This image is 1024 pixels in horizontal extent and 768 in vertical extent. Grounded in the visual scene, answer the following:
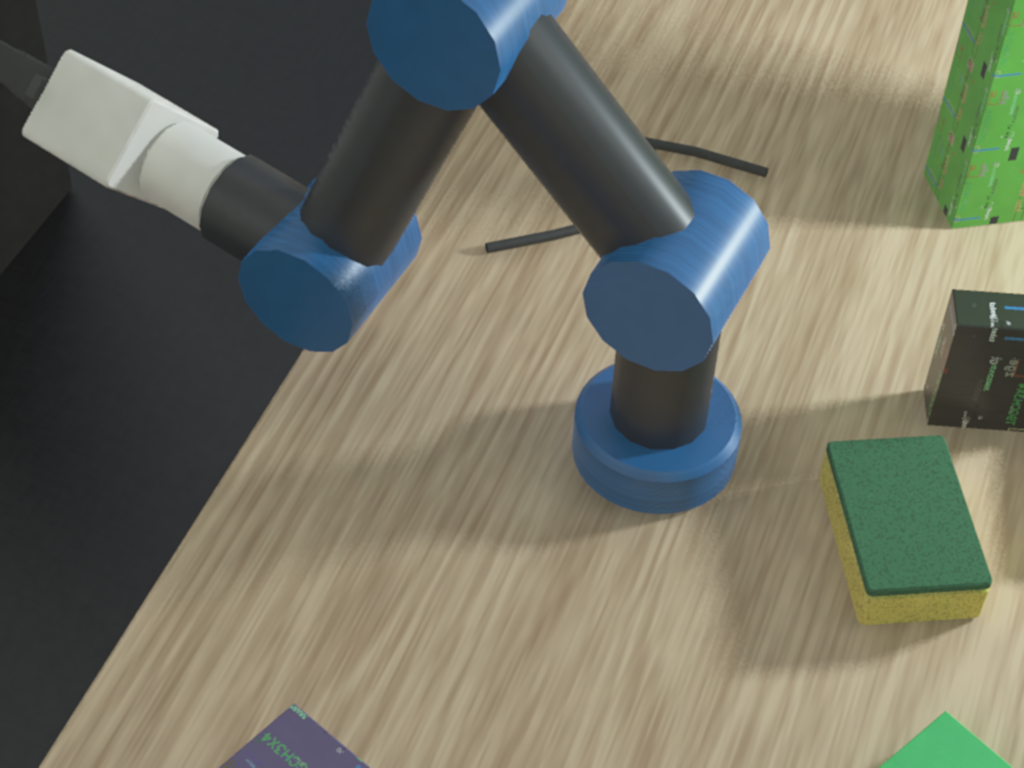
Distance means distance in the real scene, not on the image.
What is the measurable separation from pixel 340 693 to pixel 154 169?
0.306 metres

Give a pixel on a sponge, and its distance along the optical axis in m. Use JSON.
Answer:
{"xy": [903, 530], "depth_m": 0.960}

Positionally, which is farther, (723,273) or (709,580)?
(709,580)

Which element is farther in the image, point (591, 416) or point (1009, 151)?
point (1009, 151)

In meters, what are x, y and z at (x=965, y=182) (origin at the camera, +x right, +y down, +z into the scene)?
(0.280, -0.124, 1.135)

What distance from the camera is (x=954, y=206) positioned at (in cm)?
115.6

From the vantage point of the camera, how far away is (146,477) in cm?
195.3

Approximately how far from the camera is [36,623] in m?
1.823

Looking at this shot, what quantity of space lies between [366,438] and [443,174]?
0.228 m

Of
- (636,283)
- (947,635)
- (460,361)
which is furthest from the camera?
(460,361)

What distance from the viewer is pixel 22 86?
1029mm

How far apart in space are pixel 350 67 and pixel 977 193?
55.63 inches

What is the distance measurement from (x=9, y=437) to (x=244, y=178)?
3.551ft

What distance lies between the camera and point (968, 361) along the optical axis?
1011mm

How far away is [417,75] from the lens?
34.08 inches

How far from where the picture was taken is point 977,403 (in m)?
1.035

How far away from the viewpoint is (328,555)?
3.209 ft

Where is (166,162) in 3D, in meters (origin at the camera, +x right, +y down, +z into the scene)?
(-0.188, -0.121, 1.004)
